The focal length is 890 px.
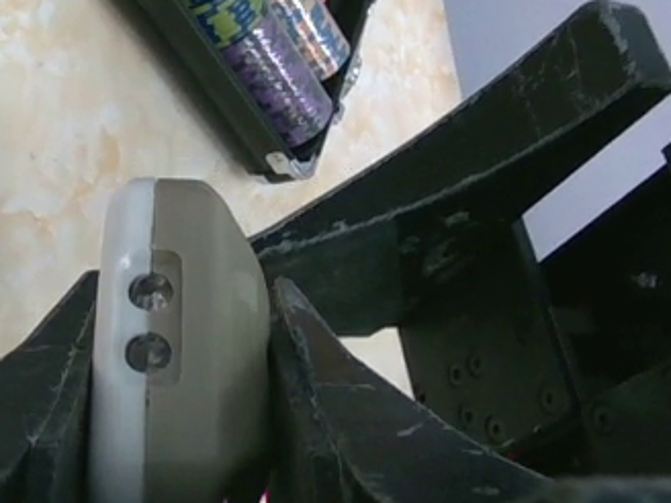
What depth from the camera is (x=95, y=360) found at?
103mm

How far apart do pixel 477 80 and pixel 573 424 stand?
0.65 m

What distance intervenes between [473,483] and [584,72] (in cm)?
10.9

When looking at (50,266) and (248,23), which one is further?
(248,23)

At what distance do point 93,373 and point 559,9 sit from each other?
0.72 meters

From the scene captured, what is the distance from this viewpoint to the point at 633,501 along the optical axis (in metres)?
0.04

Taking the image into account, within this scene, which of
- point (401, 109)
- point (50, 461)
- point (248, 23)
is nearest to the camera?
point (50, 461)

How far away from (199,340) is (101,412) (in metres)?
0.01

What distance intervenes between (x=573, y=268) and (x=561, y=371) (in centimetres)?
2.4

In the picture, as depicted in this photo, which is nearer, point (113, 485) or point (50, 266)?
point (113, 485)

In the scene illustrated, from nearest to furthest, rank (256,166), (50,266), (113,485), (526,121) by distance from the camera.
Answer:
(113,485), (526,121), (50,266), (256,166)

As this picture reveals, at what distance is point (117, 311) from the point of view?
102mm

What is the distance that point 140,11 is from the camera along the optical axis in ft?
1.25

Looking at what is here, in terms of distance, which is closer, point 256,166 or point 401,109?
point 256,166

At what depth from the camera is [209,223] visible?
0.360 feet

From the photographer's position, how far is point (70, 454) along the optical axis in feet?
0.29

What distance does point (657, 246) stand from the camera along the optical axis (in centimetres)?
18.4

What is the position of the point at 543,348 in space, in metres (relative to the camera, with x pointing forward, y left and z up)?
(0.187, -0.040, -0.019)

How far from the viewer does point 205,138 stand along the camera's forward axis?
432mm

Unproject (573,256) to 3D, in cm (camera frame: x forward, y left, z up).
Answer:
(19.6, -4.9, -0.1)

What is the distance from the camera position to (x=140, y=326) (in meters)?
0.10

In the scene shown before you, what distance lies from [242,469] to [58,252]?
258mm

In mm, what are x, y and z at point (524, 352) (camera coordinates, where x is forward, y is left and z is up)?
(191, -37, -20)
